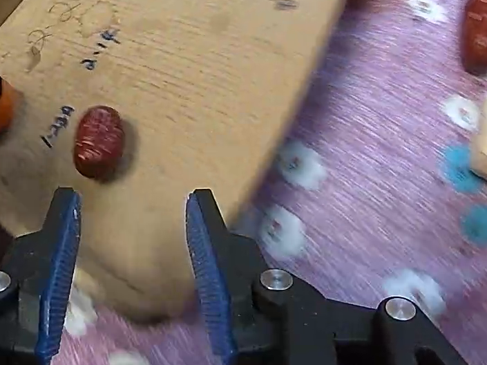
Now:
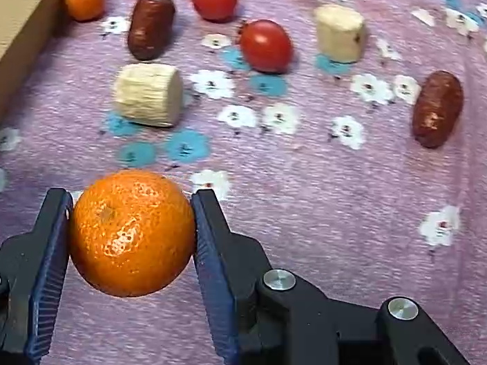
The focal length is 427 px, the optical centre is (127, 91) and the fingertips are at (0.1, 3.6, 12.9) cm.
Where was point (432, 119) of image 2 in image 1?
out of view
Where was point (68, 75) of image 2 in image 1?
[382, 76]
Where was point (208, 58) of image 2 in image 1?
out of view
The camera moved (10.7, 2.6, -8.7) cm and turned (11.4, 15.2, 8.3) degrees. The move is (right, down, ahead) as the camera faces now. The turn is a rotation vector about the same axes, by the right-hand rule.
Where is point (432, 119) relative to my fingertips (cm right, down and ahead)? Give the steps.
Match in image 1: out of view, so can't triangulate
Depth by eye ≈ 17.8 cm
Right of the camera ≈ 15.6 cm
Down from the camera ≈ 1.4 cm
From the fingertips = (right, down, depth) − fingertips = (15.6, 1.4, 17.8) − (0.1, 3.6, 12.9) = (15.5, -2.2, 4.9) cm
Between the fingers? no
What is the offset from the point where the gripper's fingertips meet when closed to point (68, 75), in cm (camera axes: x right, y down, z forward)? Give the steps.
Match in image 1: (382, 76)
Lens distortion: too large to triangulate
Depth by eye ≈ 27.9 cm
Right of the camera = (x − centre x) × depth ÷ focal length = (68 − 127) × 27.9 ÷ 427 = -3.9 cm
Down from the camera = (y − centre y) × depth ÷ focal length = (75 − 91) × 27.9 ÷ 427 = -1.0 cm
From the fingertips = (right, down, depth) − fingertips = (-3.9, -1.0, 27.9) − (0.1, 3.6, 12.9) = (-4.0, -4.6, 15.0) cm
Between the fingers? no
